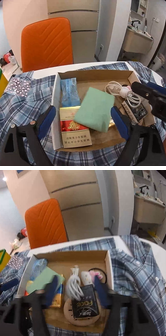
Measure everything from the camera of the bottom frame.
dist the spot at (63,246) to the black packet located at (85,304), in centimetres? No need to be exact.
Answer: 23 centimetres
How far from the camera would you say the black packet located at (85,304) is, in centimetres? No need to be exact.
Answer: 12 centimetres
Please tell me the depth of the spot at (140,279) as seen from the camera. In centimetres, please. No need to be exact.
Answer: 13 centimetres
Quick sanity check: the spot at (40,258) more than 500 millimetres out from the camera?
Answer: No
